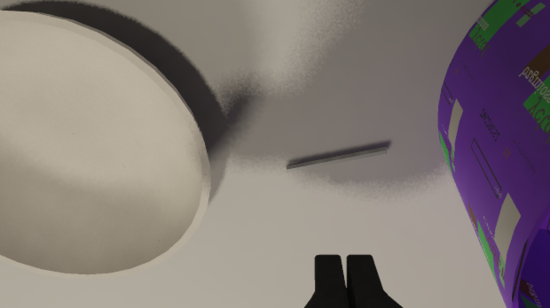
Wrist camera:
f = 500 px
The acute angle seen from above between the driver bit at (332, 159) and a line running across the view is 16 degrees.
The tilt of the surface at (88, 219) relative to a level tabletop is 36 degrees.
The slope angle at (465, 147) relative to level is 90 degrees.
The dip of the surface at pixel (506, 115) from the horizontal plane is 90 degrees.
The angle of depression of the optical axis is 57 degrees.
